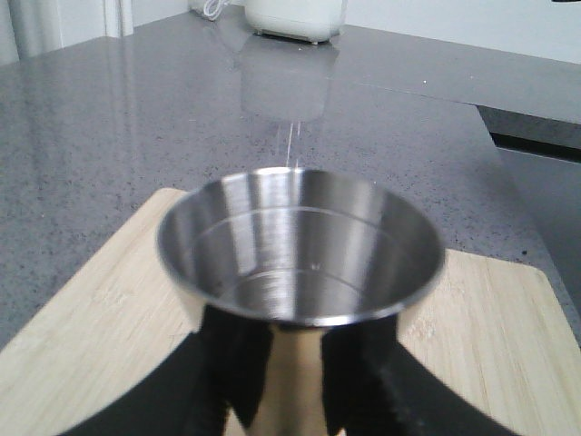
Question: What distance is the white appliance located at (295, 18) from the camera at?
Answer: Approx. 90.1 cm

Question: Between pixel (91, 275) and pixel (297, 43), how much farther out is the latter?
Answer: Approx. 69.4 cm

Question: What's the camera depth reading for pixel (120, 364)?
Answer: Approx. 20.0 cm

